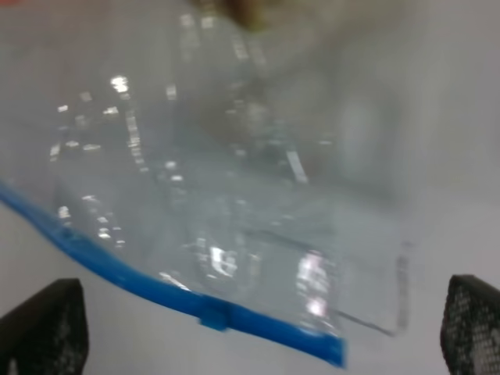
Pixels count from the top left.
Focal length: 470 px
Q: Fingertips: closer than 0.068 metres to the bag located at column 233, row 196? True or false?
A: false
